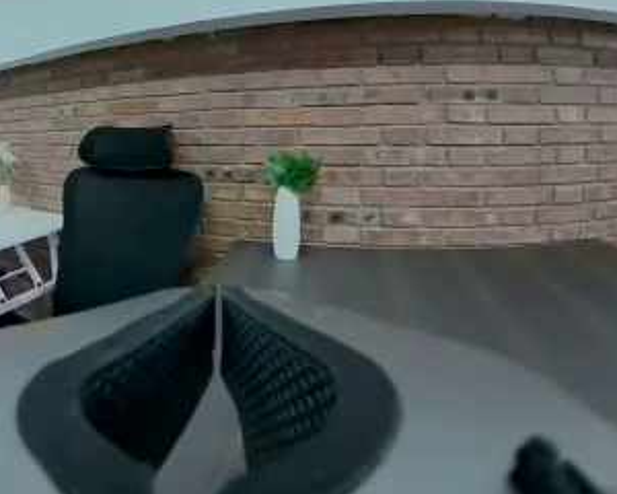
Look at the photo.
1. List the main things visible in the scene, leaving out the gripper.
Brick wall, black chair, white vase with greenery, dark tabletop, white table
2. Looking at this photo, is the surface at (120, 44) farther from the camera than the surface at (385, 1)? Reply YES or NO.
YES.
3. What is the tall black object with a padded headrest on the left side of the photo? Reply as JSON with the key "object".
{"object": "office chair"}
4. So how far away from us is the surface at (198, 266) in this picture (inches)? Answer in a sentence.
I'd say 42.2 inches.
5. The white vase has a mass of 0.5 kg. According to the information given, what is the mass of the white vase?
0.5 kg
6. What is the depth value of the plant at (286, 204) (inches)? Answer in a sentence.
I'd say 32.9 inches.
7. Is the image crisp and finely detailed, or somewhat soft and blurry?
Somewhat soft and blurry
